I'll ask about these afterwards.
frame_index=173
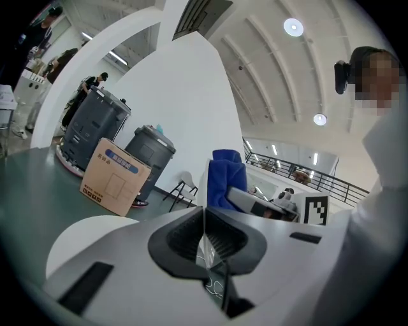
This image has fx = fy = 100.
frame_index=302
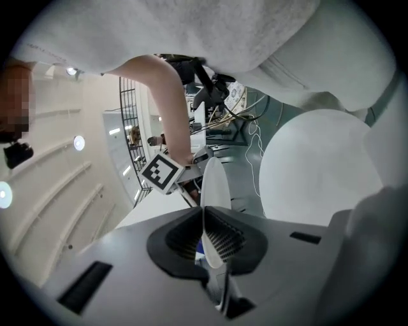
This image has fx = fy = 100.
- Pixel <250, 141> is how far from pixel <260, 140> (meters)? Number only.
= 0.22
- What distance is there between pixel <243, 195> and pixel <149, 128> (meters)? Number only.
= 4.61
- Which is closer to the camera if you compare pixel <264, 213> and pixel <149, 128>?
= pixel <264, 213>
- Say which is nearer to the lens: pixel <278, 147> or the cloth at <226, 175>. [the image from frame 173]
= cloth at <226, 175>
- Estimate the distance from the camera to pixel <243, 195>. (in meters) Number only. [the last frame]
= 1.72
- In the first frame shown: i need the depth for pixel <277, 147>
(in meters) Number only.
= 5.83
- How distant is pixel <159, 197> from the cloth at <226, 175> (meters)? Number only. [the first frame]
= 2.06
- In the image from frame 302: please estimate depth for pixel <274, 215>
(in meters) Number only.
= 0.36
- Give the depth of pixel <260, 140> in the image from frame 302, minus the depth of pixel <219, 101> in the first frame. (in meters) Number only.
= -0.89
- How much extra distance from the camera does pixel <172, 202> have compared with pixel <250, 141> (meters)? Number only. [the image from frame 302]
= 1.01
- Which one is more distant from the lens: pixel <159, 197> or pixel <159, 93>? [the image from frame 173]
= pixel <159, 197>
